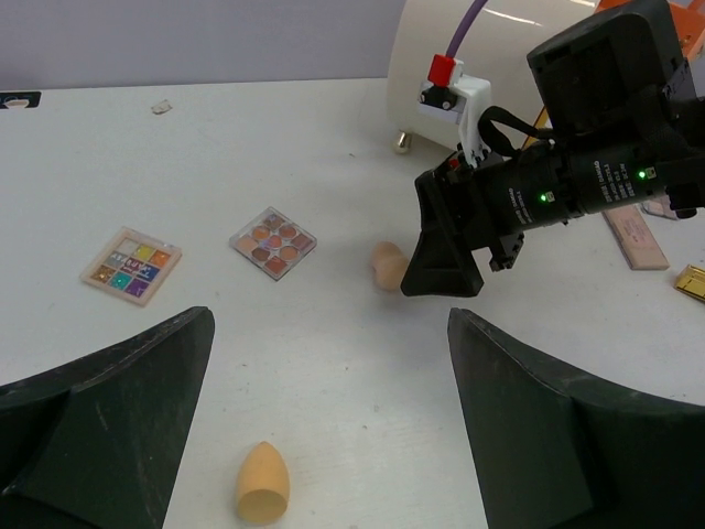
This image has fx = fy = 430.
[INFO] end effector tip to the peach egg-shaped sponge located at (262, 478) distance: 21.9 cm
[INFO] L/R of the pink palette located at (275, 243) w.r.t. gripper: Left
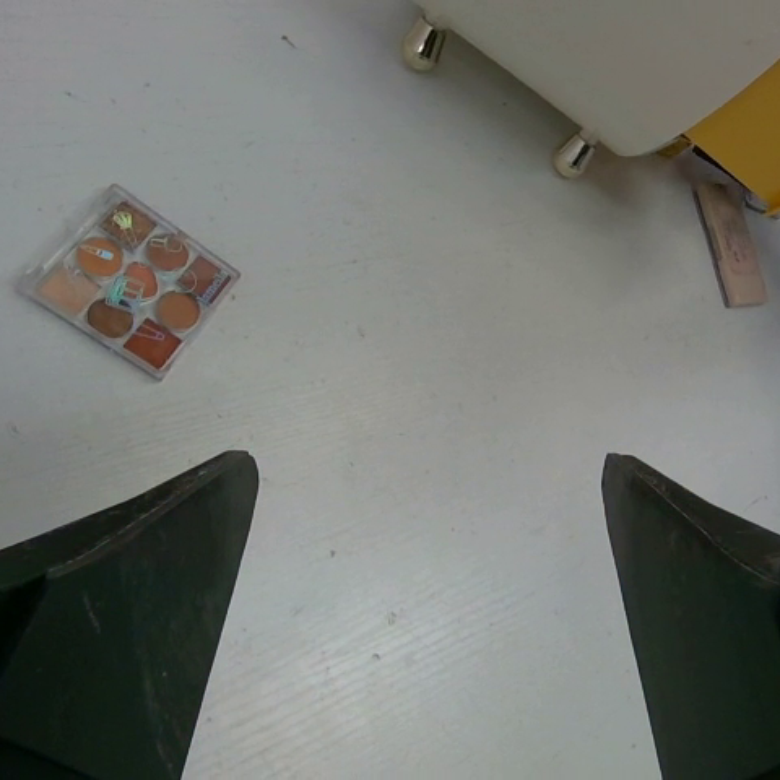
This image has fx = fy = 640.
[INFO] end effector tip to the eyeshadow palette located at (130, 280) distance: 21.7 cm
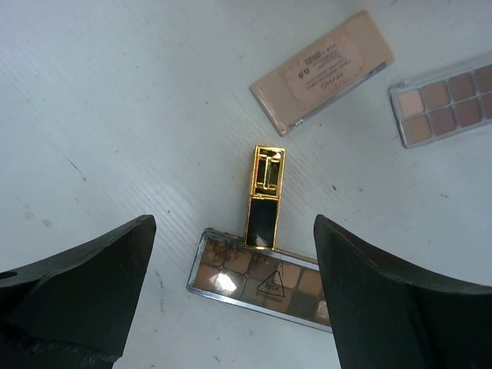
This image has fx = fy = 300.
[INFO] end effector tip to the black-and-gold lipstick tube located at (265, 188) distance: 7.0 cm
